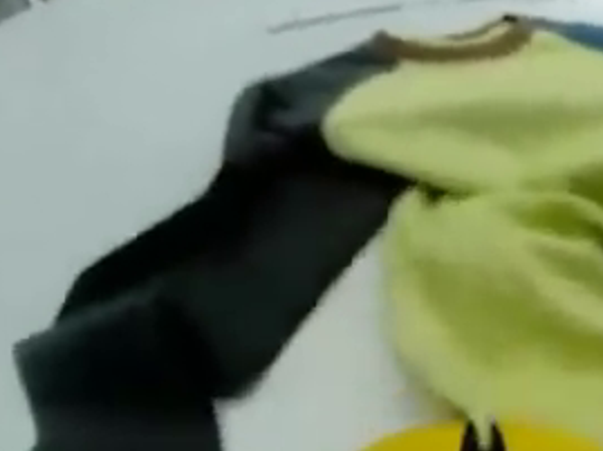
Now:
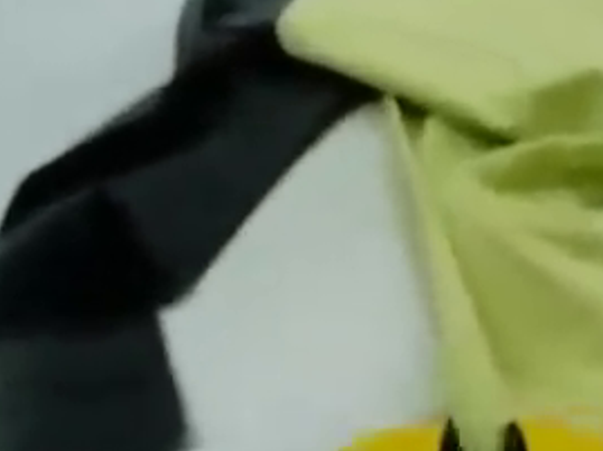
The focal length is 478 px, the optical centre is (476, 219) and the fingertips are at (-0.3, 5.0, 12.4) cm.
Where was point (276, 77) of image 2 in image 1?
[324, 176]
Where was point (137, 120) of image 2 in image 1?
[187, 217]
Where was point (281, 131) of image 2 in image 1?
[328, 237]
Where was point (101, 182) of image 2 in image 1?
[155, 278]
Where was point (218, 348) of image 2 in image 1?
[267, 443]
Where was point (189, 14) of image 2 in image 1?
[241, 111]
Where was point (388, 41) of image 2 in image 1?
[436, 140]
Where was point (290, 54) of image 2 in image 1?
[336, 155]
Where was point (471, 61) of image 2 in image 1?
[515, 156]
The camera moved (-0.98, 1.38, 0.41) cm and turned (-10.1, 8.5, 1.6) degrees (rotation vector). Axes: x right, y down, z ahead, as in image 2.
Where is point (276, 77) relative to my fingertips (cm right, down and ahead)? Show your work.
In image 1: (324, 176)
Lens distortion: too large to triangulate
Depth by eye ≈ 20.0 cm
Right of the camera ≈ -9.2 cm
Down from the camera ≈ -6.6 cm
From the fingertips = (right, down, depth) − fingertips = (-9.2, -6.6, 20.0) − (-0.3, 5.0, 12.4) = (-8.9, -11.6, 7.6) cm
Between the fingers? no
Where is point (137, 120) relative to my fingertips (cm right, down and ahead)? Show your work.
In image 1: (187, 217)
Lens distortion: too large to triangulate
Depth by eye ≈ 16.1 cm
Right of the camera ≈ -14.3 cm
Down from the camera ≈ -4.2 cm
From the fingertips = (right, down, depth) − fingertips = (-14.3, -4.2, 16.1) − (-0.3, 5.0, 12.4) = (-14.0, -9.2, 3.7) cm
Between the fingers? no
